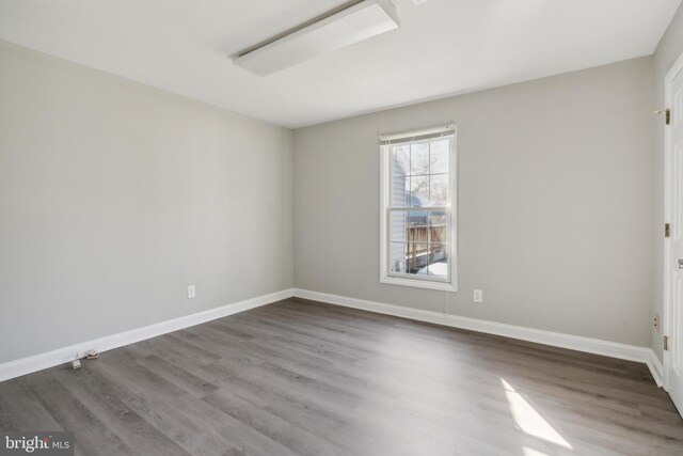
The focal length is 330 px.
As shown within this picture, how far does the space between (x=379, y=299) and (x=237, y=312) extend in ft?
5.94

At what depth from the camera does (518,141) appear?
324 cm

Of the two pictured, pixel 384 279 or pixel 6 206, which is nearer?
pixel 6 206

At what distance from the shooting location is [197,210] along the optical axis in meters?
3.81

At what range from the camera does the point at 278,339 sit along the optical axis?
3316mm

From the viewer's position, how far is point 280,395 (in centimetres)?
227

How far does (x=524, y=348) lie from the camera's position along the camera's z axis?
302 cm

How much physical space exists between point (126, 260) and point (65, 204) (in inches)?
27.2

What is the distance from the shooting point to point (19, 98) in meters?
2.56

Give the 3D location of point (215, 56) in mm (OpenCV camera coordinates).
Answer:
(-1033, -1404, 2711)

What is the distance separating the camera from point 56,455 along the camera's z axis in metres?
1.74

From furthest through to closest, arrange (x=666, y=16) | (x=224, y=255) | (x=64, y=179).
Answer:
(x=224, y=255)
(x=64, y=179)
(x=666, y=16)

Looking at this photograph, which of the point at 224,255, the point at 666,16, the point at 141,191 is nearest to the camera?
the point at 666,16

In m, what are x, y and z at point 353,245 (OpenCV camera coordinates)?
(0.16, 0.23, 4.44)

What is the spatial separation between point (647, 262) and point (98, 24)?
4.50m

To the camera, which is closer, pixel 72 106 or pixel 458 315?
pixel 72 106

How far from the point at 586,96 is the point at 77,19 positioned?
157 inches

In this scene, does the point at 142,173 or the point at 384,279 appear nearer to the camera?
the point at 142,173

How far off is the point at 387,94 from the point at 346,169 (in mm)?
1202

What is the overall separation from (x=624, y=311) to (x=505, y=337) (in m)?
0.99

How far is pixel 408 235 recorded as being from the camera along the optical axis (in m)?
4.12

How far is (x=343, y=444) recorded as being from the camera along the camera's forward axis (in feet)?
5.83

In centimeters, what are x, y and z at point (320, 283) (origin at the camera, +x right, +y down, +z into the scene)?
(-30, 80, 478)
